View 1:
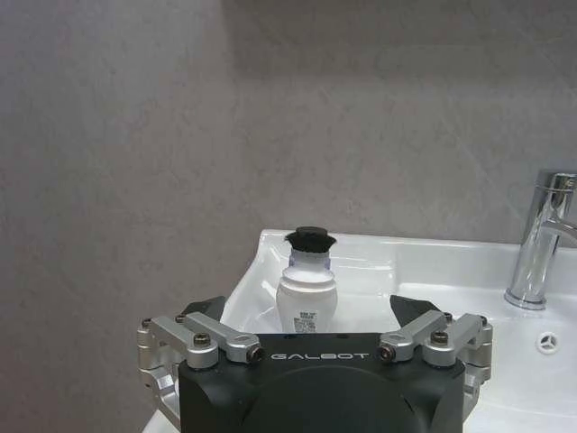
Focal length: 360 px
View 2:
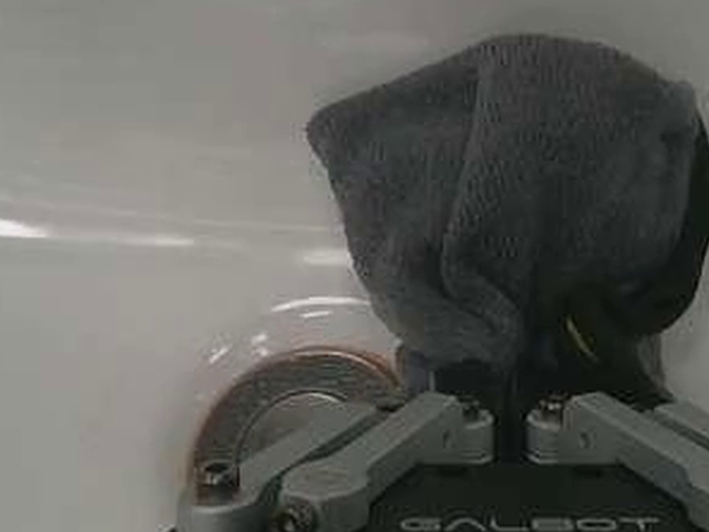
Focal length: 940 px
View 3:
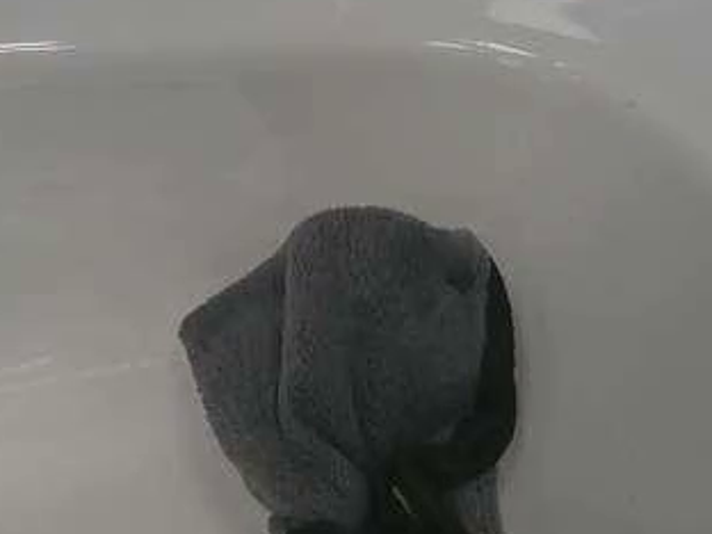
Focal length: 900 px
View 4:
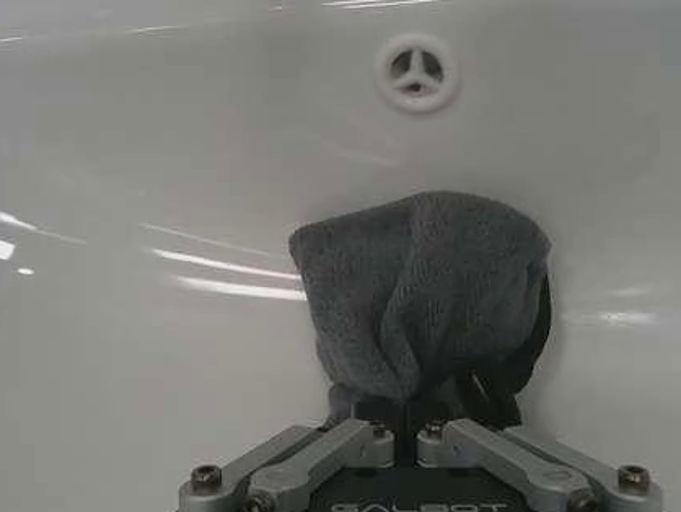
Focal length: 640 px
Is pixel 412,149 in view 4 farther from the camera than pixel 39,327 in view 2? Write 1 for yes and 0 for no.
0
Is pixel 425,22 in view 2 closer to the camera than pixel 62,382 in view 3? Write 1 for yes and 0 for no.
1
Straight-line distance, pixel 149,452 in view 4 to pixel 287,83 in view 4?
155mm
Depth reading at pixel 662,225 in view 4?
211mm
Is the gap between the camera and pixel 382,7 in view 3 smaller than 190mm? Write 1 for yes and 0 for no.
0
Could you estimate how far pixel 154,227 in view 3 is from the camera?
265mm
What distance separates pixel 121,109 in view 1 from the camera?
575mm
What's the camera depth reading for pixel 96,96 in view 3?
245mm
